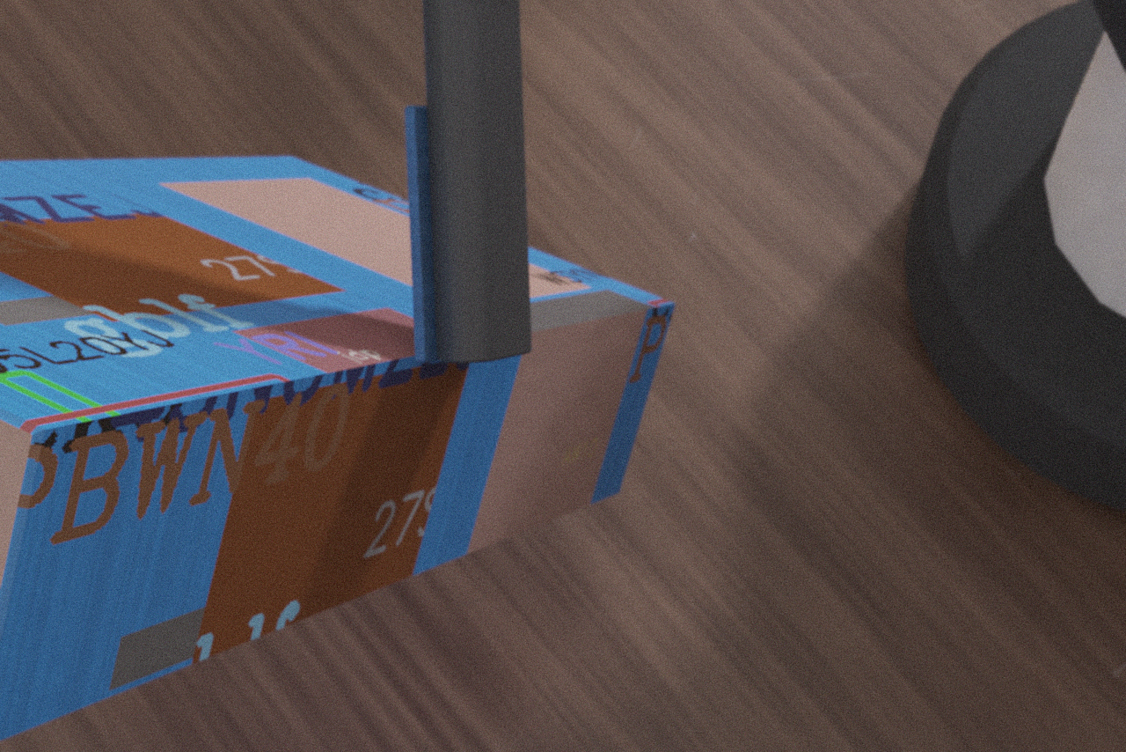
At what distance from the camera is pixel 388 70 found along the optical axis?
444mm

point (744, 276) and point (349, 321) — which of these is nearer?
point (349, 321)

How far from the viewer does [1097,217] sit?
36.2cm

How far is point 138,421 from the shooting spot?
0.20m

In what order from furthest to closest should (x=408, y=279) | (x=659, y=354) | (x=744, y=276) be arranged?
(x=744, y=276), (x=659, y=354), (x=408, y=279)

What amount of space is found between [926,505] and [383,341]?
17.5cm

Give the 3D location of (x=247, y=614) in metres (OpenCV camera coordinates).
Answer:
(-0.041, 0.031, 0.240)

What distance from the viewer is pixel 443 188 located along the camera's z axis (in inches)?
9.83

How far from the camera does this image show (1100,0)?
31.9 cm

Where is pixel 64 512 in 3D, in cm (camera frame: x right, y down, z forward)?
(-5.3, 1.5, 19.8)

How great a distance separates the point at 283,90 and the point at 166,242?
172 millimetres

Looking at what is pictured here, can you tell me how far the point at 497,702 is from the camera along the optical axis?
1.237 feet

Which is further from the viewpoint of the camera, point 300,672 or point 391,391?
point 300,672

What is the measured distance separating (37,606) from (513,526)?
0.12 metres

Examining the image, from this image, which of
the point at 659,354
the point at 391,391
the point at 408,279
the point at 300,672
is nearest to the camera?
the point at 391,391

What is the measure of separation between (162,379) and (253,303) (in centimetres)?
4.4

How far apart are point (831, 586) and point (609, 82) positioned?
0.440 ft

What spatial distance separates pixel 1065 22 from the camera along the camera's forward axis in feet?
1.33

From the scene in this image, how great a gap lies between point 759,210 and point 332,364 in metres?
0.20

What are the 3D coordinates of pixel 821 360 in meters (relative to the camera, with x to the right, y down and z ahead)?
(0.057, -0.003, 0.410)

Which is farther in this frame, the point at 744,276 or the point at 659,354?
the point at 744,276

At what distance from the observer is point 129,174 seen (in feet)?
1.03

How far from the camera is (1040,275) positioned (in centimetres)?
37.9
